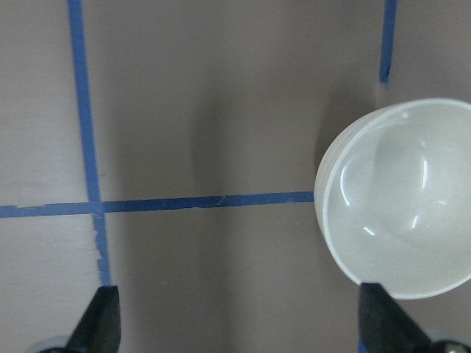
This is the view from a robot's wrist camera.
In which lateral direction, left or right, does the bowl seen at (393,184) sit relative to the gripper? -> right
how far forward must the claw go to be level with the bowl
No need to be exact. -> 19 cm
